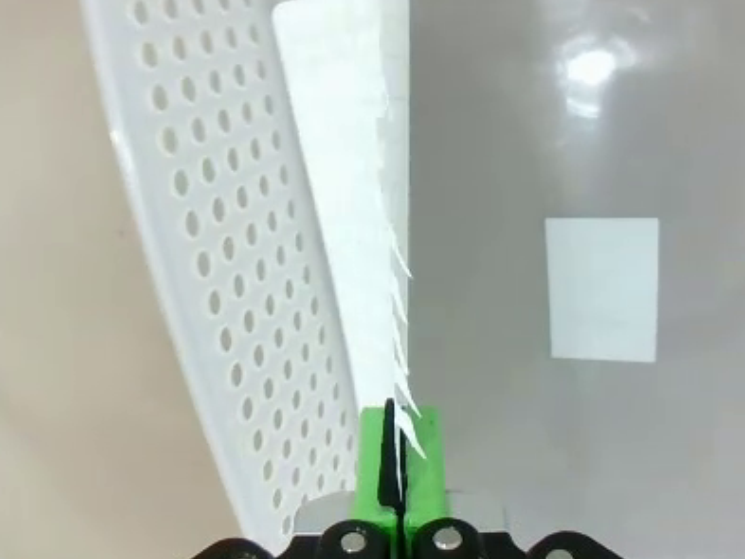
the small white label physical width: 0.04 m
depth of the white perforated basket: 0.18 m
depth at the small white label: 0.22 m
